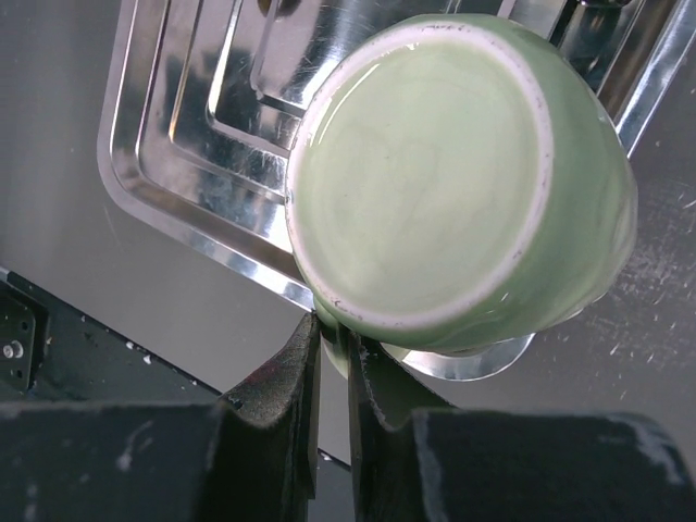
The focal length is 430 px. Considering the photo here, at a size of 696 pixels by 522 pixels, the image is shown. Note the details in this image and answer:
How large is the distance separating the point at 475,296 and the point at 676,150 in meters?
0.12

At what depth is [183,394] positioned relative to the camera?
10.44 inches

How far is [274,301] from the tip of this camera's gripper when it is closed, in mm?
91

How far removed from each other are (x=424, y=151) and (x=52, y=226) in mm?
298

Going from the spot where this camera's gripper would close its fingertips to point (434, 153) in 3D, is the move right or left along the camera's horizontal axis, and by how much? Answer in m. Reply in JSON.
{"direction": "right", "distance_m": 0.023}

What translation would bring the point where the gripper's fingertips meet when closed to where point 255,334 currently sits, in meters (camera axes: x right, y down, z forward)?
(-0.049, 0.019, 0.091)

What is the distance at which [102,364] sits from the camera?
0.29m

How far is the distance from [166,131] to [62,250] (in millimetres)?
126

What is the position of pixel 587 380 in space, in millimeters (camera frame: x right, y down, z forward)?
(101, 49, 178)

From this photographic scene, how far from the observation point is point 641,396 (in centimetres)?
17.2

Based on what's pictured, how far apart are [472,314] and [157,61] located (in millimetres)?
235

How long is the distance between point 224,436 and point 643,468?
0.03 meters

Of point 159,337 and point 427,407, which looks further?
point 159,337

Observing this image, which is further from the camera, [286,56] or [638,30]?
[286,56]

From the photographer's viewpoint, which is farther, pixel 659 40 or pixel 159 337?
pixel 159 337

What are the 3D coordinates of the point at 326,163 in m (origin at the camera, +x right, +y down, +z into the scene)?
(-0.005, -0.026, 0.108)

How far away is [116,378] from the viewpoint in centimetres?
28.6

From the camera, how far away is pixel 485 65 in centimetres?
8.7

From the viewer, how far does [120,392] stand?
0.940 feet

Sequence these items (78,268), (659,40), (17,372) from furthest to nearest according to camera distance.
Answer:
1. (17,372)
2. (78,268)
3. (659,40)

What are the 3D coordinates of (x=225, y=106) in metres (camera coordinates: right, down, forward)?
(-0.065, -0.084, 0.226)

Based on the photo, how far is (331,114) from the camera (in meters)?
0.11

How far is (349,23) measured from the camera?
0.20 m

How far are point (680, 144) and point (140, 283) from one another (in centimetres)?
28.3

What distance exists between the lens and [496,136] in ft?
0.29

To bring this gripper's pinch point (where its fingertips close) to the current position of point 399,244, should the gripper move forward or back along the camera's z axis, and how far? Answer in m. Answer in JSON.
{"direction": "back", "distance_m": 0.049}

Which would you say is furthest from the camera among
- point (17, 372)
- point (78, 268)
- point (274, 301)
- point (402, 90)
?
point (17, 372)
